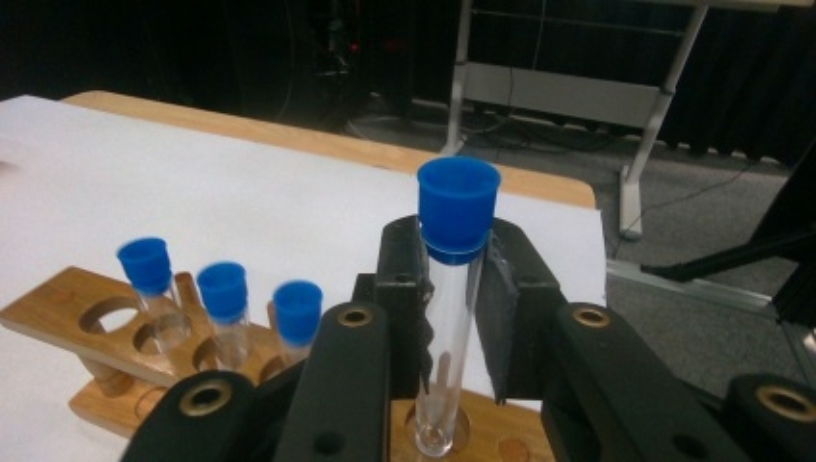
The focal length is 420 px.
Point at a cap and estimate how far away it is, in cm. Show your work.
Location: (460, 179)
Edges: (459, 156), (459, 262)
Apparent span = 262 - 156 = 106 px
Physical span: about 1.8 cm
Distance = focal length * physical span / apparent span = 420 * 1.8 / 106 = 7.1 cm
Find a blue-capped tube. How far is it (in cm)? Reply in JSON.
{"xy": [222, 278], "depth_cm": 14.8}
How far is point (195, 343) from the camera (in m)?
0.171
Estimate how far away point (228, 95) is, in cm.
160.4
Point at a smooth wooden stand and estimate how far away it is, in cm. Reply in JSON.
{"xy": [60, 312], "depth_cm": 18.2}
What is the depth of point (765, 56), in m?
1.676
